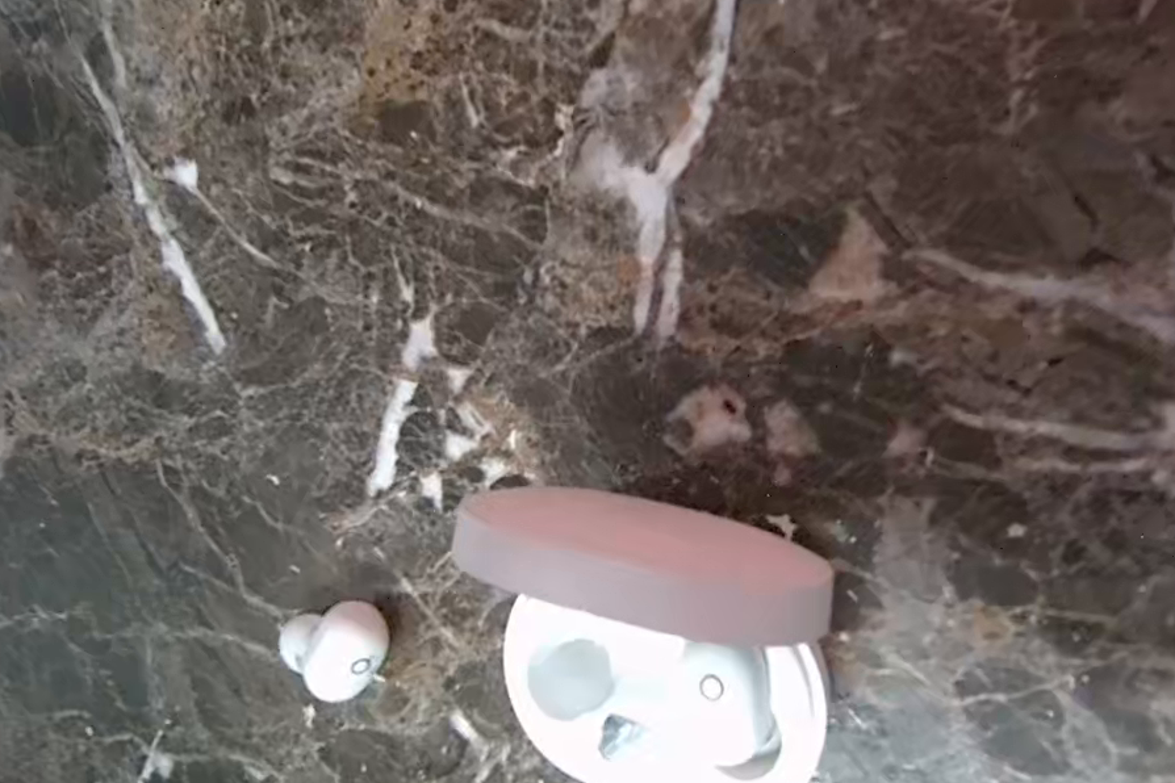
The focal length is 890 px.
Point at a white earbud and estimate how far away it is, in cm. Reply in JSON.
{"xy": [331, 647], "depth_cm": 18.7}
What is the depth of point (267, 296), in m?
0.208
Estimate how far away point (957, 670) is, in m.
0.151
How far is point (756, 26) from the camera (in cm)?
16.0
